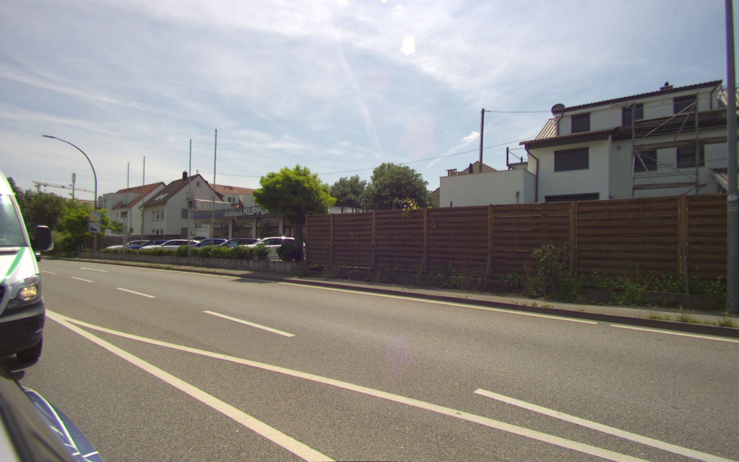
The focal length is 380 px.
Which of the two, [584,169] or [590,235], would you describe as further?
[584,169]

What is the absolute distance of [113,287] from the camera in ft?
39.7

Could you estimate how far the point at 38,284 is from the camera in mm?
4523

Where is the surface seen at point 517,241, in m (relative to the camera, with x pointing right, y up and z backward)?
(3.69, -0.27, -9.21)

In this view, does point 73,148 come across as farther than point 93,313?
Yes

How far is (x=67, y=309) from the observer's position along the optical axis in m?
8.46

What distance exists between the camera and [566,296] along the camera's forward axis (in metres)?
7.97

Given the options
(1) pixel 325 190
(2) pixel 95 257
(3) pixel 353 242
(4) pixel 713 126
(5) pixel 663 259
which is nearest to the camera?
(5) pixel 663 259

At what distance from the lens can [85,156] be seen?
32.3 metres

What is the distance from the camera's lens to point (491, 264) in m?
9.52

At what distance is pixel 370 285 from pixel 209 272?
9069 millimetres

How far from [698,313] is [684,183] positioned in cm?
1681

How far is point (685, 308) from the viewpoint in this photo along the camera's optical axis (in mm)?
6851

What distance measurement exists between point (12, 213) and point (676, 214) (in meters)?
10.8

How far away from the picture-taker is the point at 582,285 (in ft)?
26.3

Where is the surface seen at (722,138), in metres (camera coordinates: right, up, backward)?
(16.71, 4.14, -17.91)

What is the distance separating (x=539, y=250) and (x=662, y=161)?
17.1 metres

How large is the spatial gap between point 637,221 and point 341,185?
180 ft

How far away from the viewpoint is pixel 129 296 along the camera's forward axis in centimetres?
1015

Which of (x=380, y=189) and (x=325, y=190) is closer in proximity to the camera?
(x=325, y=190)

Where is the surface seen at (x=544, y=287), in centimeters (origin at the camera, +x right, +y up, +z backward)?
(401, -125, -854)

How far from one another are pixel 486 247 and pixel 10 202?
908 cm

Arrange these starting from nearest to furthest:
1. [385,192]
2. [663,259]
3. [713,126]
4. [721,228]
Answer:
[721,228]
[663,259]
[713,126]
[385,192]
